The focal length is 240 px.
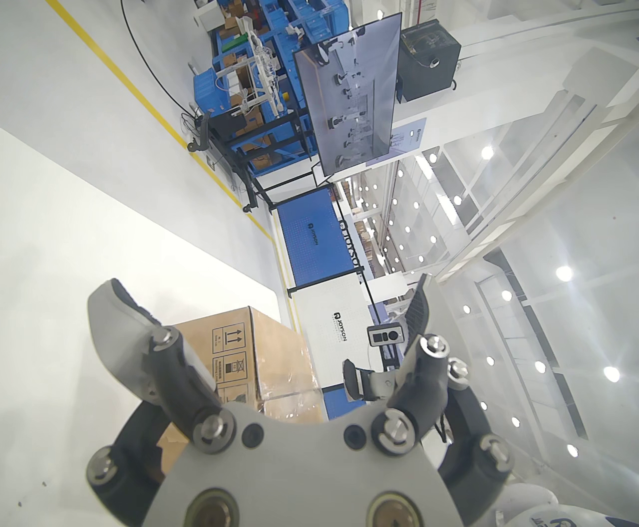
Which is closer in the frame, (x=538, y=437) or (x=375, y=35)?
(x=375, y=35)

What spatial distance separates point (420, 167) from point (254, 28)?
12.958 feet

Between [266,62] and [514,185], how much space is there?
443.2 cm

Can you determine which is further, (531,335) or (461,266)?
(461,266)

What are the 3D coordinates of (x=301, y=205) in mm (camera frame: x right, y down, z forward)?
(-61, -986, 3817)

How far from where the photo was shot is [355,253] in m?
3.460

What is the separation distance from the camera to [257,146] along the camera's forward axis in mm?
2888

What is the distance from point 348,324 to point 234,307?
8.849 ft

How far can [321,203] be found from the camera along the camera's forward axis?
12.262 feet

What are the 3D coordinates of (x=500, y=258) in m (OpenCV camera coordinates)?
(4.156, -0.192, 4.936)

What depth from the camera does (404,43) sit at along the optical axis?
2816 millimetres

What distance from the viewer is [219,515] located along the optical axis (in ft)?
0.151

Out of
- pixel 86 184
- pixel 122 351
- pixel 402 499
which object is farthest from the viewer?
pixel 86 184

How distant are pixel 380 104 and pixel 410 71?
1.238m

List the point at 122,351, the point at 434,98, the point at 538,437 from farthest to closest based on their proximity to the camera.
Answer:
the point at 538,437, the point at 434,98, the point at 122,351

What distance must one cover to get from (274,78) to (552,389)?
6618 mm

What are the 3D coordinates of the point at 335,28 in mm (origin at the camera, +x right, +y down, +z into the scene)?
(455, -3671, 3450)

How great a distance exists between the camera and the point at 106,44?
127.6cm

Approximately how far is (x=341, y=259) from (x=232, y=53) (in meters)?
3.392

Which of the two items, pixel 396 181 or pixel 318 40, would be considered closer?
pixel 318 40

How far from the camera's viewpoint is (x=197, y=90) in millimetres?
2439

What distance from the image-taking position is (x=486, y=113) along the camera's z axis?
3239 millimetres

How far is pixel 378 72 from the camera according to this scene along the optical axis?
1920 mm
